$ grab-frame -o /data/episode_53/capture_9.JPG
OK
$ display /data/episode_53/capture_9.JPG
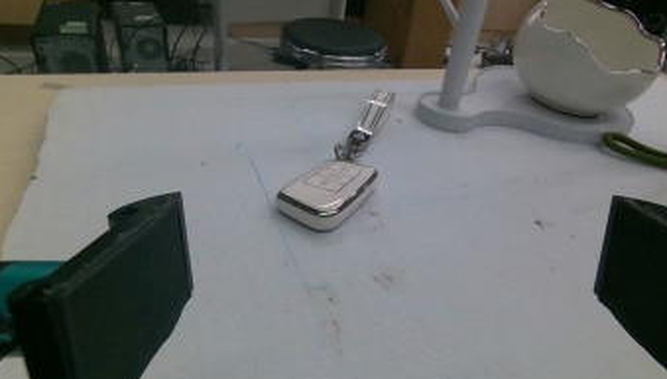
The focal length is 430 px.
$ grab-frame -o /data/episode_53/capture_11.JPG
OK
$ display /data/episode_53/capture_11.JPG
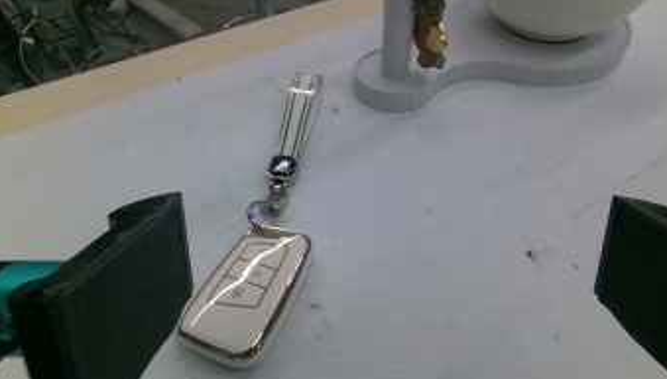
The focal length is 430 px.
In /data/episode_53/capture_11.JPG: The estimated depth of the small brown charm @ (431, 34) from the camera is 27 cm.
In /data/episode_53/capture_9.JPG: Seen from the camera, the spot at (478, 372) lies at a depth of 19 cm.
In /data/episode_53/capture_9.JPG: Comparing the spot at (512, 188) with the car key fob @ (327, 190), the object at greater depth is the spot at (512, 188).
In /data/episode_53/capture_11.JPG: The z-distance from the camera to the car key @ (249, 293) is 19 cm.
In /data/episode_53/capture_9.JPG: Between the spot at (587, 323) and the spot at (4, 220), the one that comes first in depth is the spot at (587, 323).
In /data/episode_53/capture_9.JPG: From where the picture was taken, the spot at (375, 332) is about 20 cm away.
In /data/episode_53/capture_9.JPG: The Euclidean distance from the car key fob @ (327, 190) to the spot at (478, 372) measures 13 cm.
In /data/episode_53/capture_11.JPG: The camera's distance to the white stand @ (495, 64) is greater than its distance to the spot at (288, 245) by 10 cm.
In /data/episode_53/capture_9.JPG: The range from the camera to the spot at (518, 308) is 22 cm.
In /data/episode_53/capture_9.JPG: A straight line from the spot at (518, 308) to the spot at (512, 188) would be 12 cm long.
